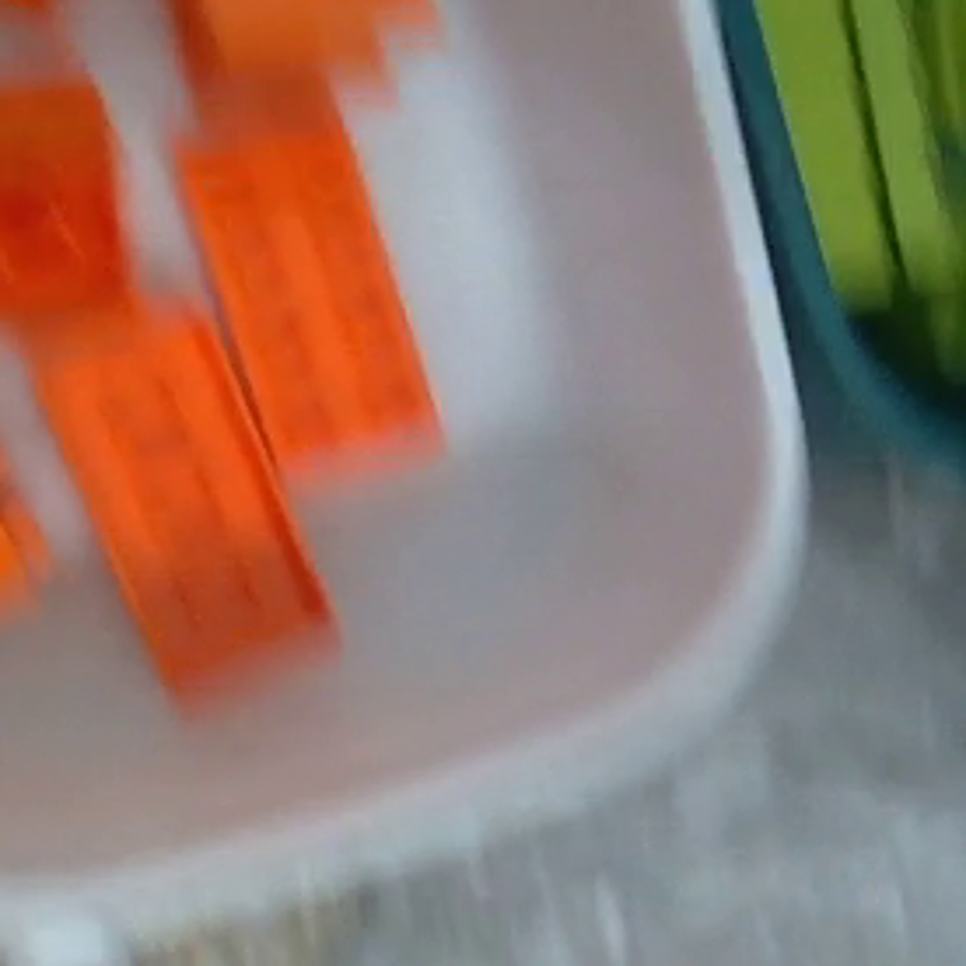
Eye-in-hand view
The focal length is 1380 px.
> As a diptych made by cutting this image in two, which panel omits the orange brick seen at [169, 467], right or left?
Right
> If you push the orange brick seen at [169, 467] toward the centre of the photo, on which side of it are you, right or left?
Left
